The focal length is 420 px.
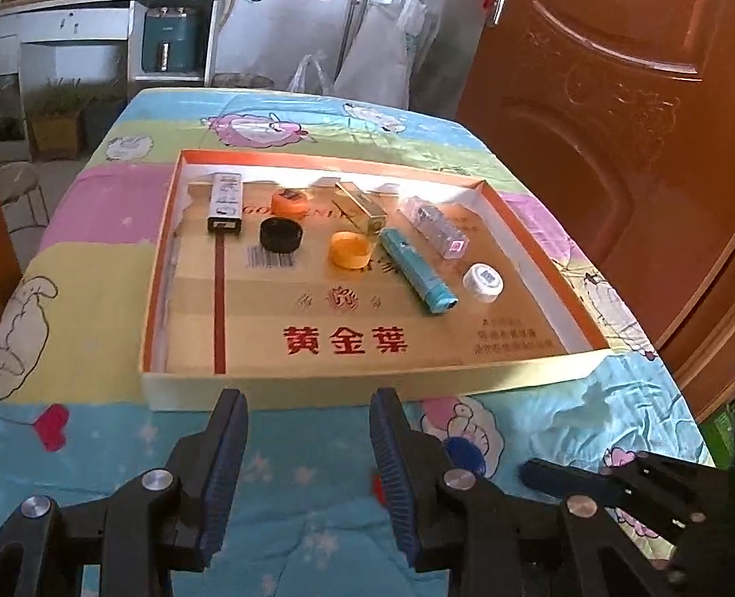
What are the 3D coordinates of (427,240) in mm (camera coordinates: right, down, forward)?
(51, -49, 350)

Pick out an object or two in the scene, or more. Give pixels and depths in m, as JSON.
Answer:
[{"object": "teal tube", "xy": [418, 271], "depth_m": 0.291}, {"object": "white round cap", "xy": [482, 281], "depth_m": 0.306}, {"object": "black cap", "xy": [280, 234], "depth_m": 0.282}, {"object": "shallow cardboard box lid", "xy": [364, 378], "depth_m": 0.199}, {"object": "kitchen counter", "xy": [99, 2], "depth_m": 1.004}]

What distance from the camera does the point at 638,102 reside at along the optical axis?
556mm

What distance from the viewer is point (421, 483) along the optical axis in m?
0.082

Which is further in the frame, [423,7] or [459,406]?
[423,7]

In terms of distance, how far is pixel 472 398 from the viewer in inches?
9.61

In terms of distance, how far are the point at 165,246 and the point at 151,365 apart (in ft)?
0.299

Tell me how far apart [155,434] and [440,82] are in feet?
5.485

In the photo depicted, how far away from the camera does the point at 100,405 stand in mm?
172

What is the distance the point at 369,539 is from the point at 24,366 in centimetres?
20.0

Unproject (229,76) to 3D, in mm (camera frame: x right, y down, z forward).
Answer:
(-623, -1053, 1692)

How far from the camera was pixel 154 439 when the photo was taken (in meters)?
0.171

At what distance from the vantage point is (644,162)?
573 mm

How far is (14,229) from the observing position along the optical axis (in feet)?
3.402

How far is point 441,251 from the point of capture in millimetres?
335

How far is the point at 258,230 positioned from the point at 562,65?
30.94 inches

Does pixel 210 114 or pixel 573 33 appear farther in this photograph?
pixel 573 33

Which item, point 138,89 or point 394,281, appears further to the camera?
point 138,89
